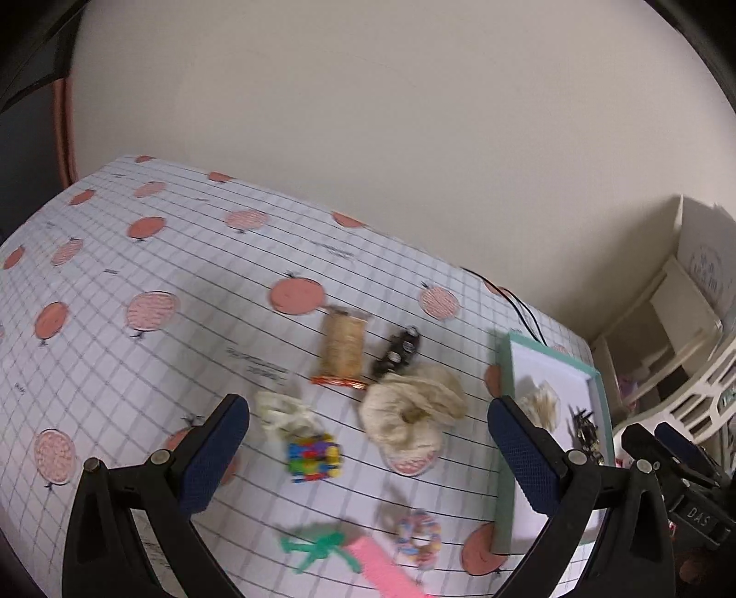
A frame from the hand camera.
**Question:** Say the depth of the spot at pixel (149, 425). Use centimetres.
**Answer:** 18.6 centimetres.

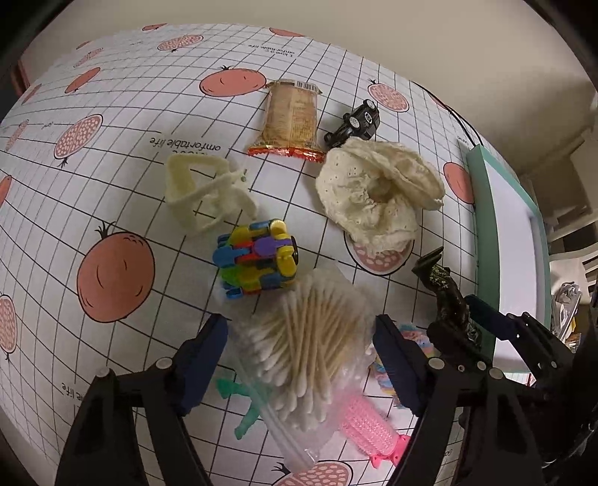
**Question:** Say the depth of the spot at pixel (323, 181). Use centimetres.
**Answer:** 15.2 centimetres.

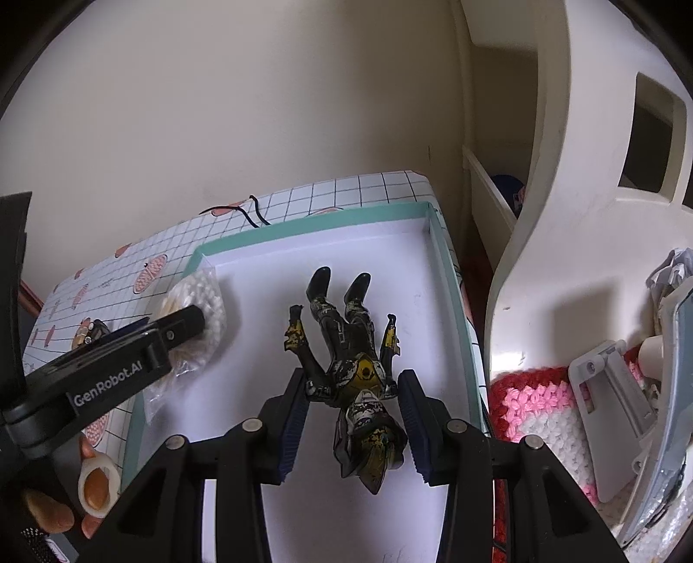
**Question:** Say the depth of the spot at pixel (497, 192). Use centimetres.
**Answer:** 22.4 centimetres.

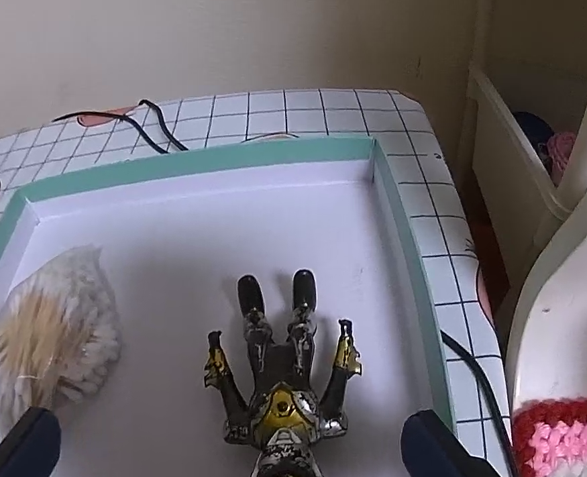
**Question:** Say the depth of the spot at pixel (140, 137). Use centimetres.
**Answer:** 30.6 centimetres.

